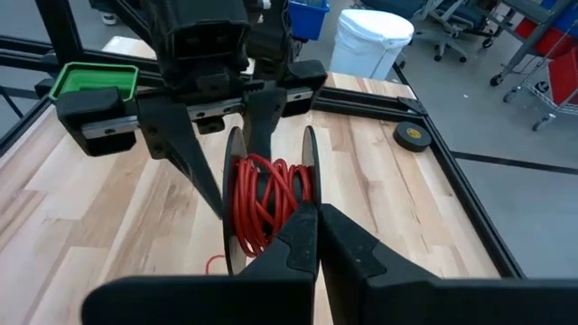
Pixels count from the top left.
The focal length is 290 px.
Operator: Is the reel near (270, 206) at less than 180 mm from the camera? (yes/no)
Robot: Yes.
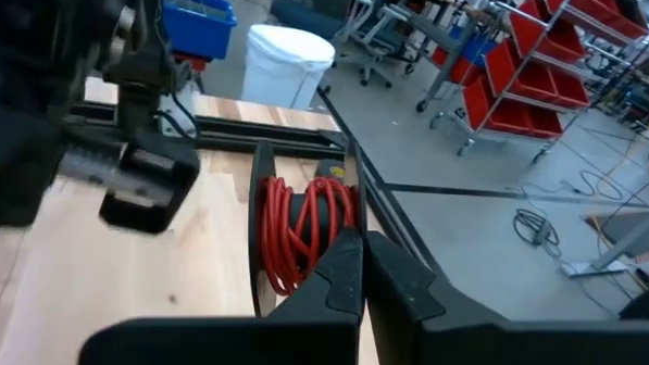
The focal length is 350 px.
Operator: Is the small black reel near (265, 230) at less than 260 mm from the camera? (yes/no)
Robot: Yes.
